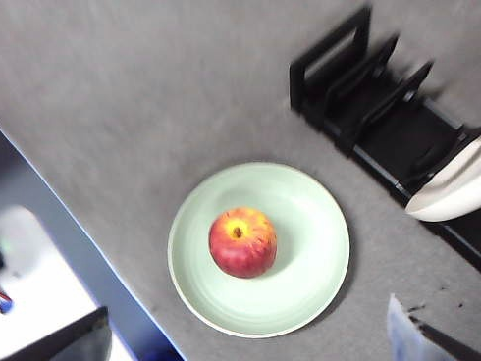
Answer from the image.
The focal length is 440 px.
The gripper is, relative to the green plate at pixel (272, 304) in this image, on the left.
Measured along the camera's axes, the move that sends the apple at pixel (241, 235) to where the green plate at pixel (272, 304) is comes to 0.032 metres to the right, 0.075 metres down and 0.035 metres forward.
